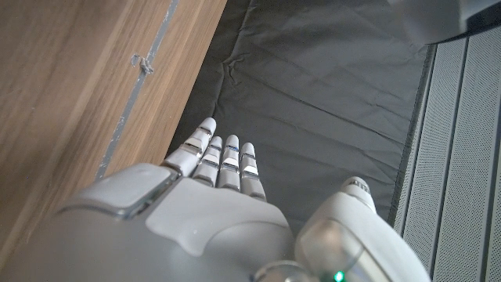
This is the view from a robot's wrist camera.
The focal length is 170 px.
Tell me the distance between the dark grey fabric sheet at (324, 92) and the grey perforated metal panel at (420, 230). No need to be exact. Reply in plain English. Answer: The distance is about 117cm.
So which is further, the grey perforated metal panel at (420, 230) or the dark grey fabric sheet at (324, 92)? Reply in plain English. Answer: Farther: the grey perforated metal panel
